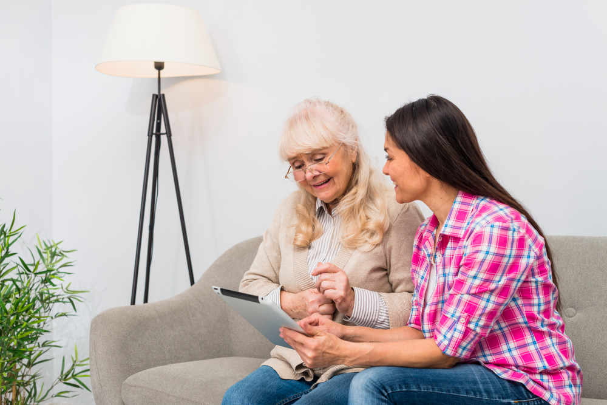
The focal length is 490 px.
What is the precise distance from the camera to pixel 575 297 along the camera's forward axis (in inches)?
60.2

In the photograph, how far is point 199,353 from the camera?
183 cm

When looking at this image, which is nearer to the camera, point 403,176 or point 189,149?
point 403,176

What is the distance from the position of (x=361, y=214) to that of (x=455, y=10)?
1.00 m

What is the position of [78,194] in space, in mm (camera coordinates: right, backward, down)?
(-1289, -2805, -45)

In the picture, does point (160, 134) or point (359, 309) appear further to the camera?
point (160, 134)

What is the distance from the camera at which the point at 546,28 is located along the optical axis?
5.76ft

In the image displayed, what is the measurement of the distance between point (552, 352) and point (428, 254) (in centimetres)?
33

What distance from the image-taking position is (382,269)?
1434 mm

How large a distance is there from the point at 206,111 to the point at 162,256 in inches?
31.8

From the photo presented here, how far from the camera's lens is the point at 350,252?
4.66ft

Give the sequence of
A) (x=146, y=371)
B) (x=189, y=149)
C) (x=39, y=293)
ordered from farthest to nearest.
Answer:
(x=189, y=149) > (x=39, y=293) > (x=146, y=371)

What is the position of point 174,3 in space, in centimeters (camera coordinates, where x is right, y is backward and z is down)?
(-67, -255, -104)

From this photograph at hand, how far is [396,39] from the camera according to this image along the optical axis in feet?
6.58

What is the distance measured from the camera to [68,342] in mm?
2840

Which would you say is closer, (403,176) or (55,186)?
(403,176)

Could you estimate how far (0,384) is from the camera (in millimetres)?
1953

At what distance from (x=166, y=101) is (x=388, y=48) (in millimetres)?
1227

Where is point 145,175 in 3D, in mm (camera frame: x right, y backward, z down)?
(-741, -2301, -128)

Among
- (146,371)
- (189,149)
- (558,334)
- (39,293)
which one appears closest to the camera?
(558,334)

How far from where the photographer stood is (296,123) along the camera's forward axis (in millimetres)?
1475

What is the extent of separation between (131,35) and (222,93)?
518 mm

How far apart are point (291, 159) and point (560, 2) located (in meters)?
1.14
